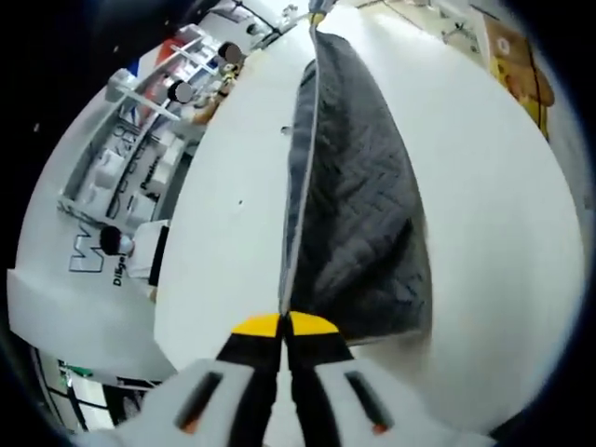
Are the camera and the spot at pixel (281, 203) separated by more than 82 centimetres? Answer: No
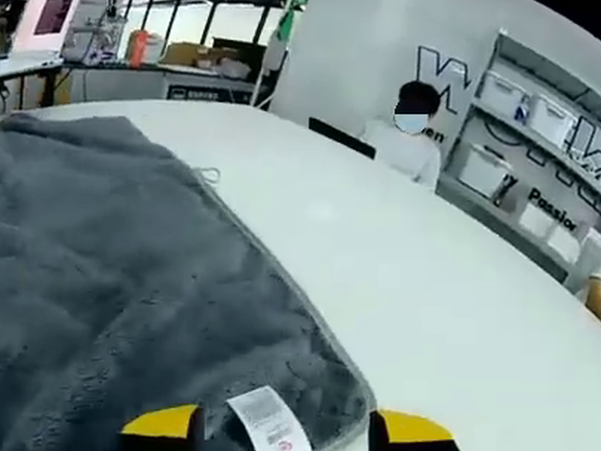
Are the camera and the spot at pixel (67, 269) separated by more than 30 centimetres? Answer: No
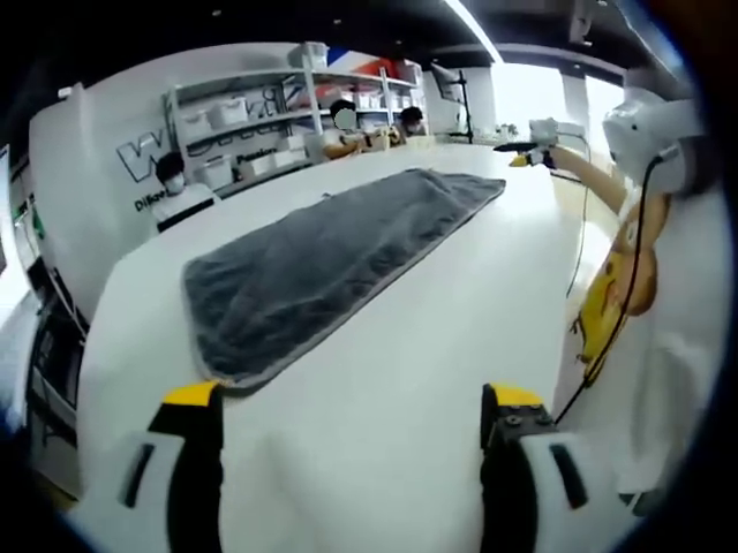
Are the camera and the spot at pixel (300, 106) separated by more than 100 centimetres? Answer: Yes
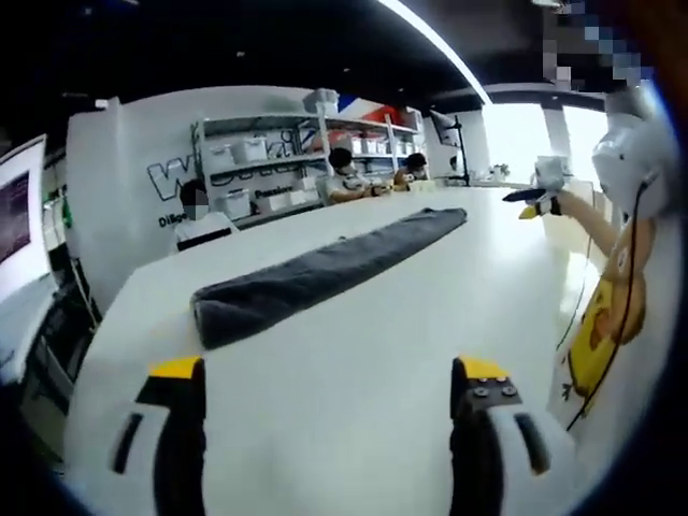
Are the camera and the spot at pixel (466, 128) separated by more than 200 centimetres? Answer: Yes
